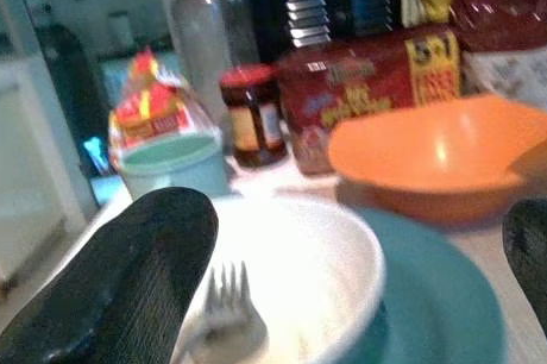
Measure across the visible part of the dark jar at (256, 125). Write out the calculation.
Physical span ≈ 10.8 cm
Opposite edges: (244, 66), (264, 165)
Apparent span = √((264 − 244)² + (165 − 66)²) = 101 px
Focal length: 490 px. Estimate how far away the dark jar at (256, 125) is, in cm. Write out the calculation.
Distance = focal length × physical span / apparent span = 490 × 10.8 / 101 = 52.4 cm
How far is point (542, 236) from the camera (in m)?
0.089
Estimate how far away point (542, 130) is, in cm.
37.6
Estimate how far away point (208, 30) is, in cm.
53.6
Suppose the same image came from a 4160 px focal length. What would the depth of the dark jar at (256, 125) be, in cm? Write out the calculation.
Distance = focal length × physical span / apparent span = 4160 × 10.8 / 101 = 444.8 cm
